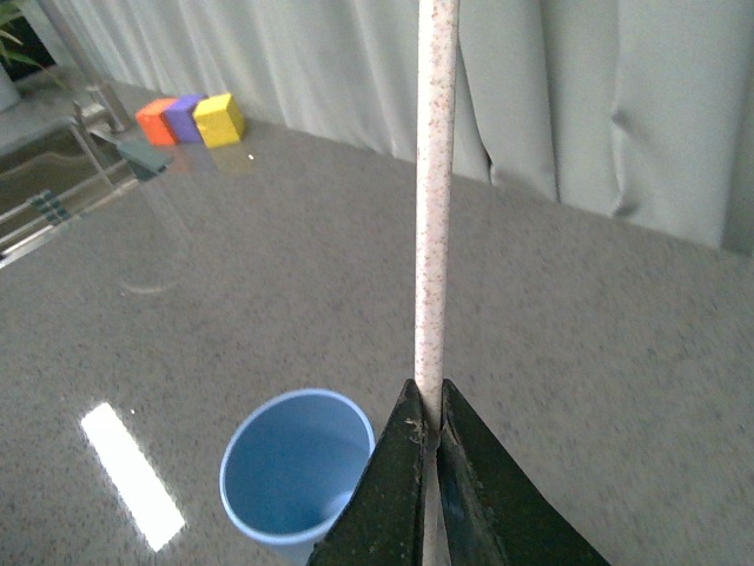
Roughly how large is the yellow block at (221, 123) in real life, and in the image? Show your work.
True size ≈ 8.5 cm
Opposite edges: (209, 98), (230, 143)
Size in pixels = √((230 − 209)² + (143 − 98)²) = 50 px
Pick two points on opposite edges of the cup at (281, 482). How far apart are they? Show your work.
True size ≈ 7.4 cm
Opposite edges: (250, 537), (335, 391)
Size in pixels = √((335 − 250)² + (537 − 391)²) = 169 px
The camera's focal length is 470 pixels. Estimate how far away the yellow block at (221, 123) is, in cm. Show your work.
Depth = focal length × true size / size in pixels = 470 × 8.5 / 50 = 79.9 cm
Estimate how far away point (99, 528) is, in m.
0.339
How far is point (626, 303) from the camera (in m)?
0.377
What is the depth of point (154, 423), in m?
0.398
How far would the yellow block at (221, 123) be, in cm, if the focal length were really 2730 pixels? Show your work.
Depth = focal length × true size / size in pixels = 2730 × 8.5 / 50 = 464.1 cm
